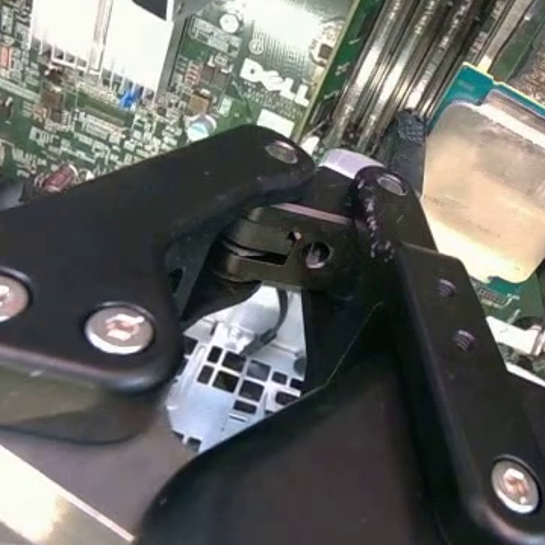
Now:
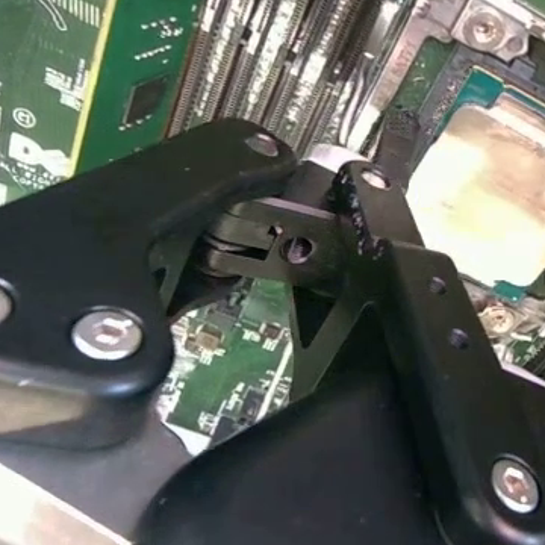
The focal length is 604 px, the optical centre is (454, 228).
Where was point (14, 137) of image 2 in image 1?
[246, 61]
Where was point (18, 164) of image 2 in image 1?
[245, 82]
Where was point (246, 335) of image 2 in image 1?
hidden
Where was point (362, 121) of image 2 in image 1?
[493, 46]
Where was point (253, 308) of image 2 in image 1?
hidden
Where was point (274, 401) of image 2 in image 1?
hidden
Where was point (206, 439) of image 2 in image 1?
hidden
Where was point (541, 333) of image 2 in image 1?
out of view
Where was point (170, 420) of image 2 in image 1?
hidden
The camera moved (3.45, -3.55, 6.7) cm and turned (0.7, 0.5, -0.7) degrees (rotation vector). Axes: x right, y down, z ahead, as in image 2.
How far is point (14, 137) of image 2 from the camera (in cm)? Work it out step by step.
Match in image 1: (246, 61)
Lens distortion: too large to triangulate
Estimated depth ~ 15.0 cm
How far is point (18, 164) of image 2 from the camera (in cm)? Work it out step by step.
Match in image 1: (245, 82)
Lens distortion: too large to triangulate
Estimated depth ~ 15.4 cm
